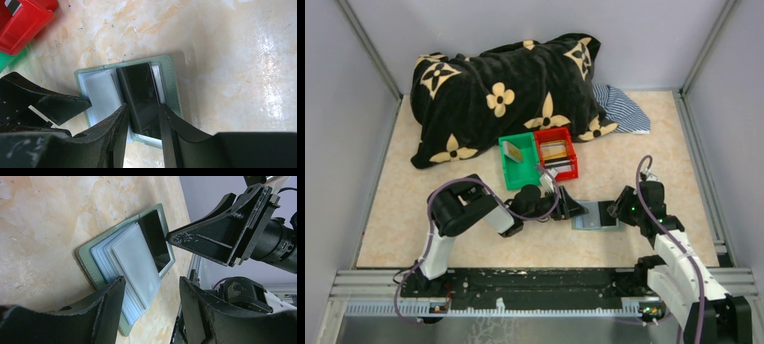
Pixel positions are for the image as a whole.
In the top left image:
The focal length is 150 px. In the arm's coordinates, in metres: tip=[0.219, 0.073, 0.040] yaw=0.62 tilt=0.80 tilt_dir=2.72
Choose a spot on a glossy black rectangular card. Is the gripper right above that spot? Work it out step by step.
Glossy black rectangular card: pixel (138, 87)
Where the gripper would land: (151, 101)
Error right in the image ≈ -0.016 m
Error up in the image ≈ 0.014 m
Image right, in the arm's axes = (cos(yaw), sin(yaw)) = (cos(0.62), sin(0.62)) = (0.814, 0.581)
Image up, in the arm's axes = (-sin(yaw), cos(yaw)) = (-0.581, 0.814)
Move = error right × image right + error up × image up = -0.016 × (0.814, 0.581) + 0.014 × (-0.581, 0.814) = (-0.021, 0.002) m
Target = tip + move = (0.219, 0.073) + (-0.021, 0.002) = (0.198, 0.075) m
Distance to move = √((-0.021)² + 0.002²) = 0.021 m
Lined up (within 0.02 m)? 0.021 ≥ 0.02, so no
